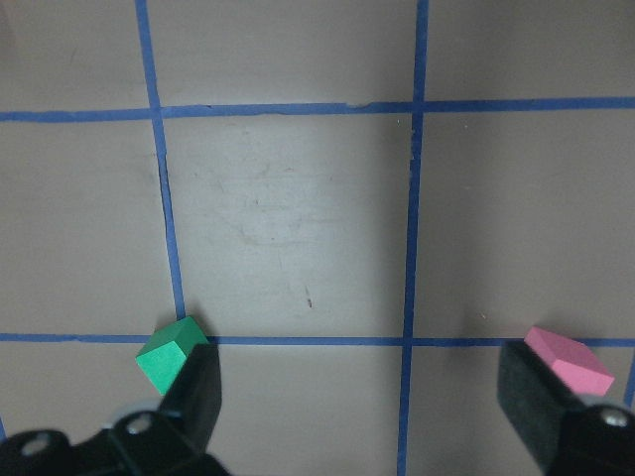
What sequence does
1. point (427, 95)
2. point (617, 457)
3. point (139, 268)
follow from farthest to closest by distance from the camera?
point (139, 268)
point (427, 95)
point (617, 457)

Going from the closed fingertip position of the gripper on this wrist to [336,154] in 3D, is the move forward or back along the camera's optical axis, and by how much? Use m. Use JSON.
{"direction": "forward", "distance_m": 0.269}

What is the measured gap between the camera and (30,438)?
9.2cm

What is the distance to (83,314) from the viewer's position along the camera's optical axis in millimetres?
495

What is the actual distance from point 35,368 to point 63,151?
0.255 m

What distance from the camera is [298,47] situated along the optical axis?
0.401 metres

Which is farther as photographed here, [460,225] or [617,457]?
[460,225]

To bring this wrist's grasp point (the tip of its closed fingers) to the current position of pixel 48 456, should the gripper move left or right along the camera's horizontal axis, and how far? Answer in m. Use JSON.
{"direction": "left", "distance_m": 0.065}

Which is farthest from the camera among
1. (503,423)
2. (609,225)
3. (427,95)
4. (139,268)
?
(503,423)

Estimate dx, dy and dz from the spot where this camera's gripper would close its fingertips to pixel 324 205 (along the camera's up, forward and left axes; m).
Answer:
(0.068, 0.285, 0.012)

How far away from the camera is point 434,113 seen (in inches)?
16.24

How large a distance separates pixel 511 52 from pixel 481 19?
38 millimetres

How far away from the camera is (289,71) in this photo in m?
0.408

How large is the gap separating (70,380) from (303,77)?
419 mm

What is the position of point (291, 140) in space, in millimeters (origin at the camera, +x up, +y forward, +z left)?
(88, 426, 32)

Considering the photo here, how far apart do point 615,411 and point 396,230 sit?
35.2 cm

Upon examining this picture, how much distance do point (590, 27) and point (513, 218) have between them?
172 millimetres

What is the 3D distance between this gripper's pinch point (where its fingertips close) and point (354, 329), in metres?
0.331

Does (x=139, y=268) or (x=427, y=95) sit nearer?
(x=427, y=95)

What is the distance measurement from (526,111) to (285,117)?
8.40 inches

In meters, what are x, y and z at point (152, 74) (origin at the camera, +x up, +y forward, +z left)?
(0.145, 0.414, 0.155)

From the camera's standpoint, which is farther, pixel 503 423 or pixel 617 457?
pixel 503 423

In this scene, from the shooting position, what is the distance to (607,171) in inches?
16.56

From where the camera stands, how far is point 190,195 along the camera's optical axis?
0.448m

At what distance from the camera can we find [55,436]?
95 mm

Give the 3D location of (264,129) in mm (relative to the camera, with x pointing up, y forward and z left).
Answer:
(98, 425, 56)

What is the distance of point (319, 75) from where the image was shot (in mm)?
408
